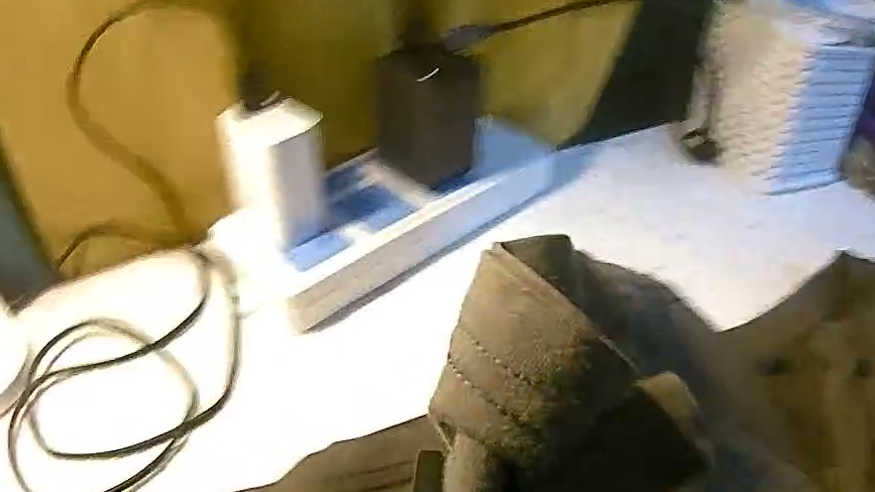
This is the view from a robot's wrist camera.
Q: If this image were shown on a transparent display and viewed from its back, is the black adapter located at 426,125 to the left or right of the white charger located at 271,166? Answer in JSON.
A: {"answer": "left"}
Q: Reading the scene left to right like a line of text, which comes first, the black adapter located at 426,125 or the white charger located at 271,166? Answer in JSON.
A: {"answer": "the white charger"}
